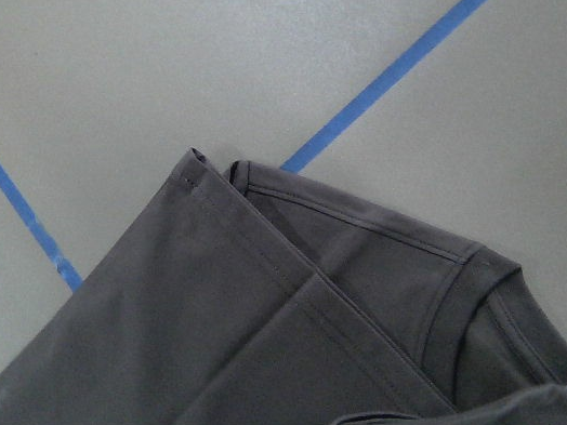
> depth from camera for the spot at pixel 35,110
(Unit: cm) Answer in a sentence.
It's roughly 34.0 cm from the lens.
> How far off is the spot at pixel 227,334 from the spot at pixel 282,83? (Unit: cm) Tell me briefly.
15.1 cm or so.
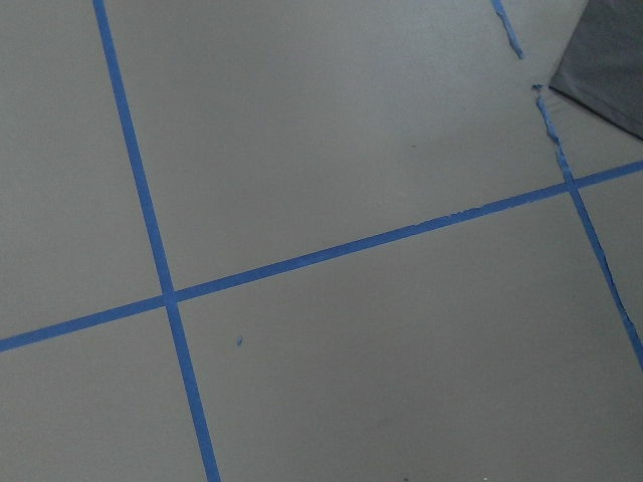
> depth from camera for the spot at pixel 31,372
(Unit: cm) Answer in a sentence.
It's roughly 39.0 cm from the lens.
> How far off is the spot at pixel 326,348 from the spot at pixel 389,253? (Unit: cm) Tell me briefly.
10.6 cm or so.
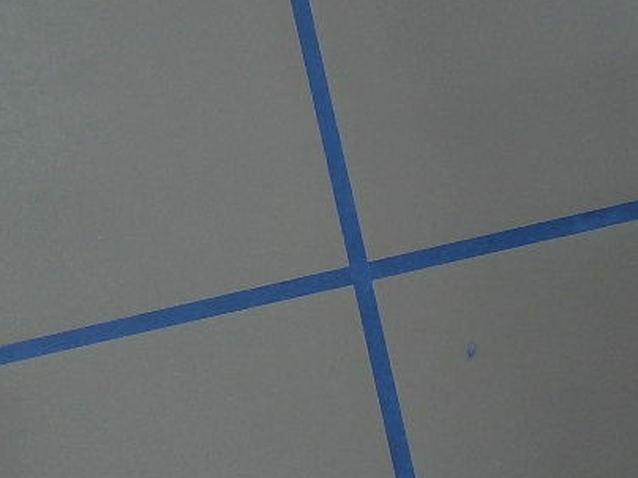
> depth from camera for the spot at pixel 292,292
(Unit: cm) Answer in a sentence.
It's roughly 40.4 cm from the lens.
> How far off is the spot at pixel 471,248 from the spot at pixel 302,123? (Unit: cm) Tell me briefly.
11.6 cm or so.
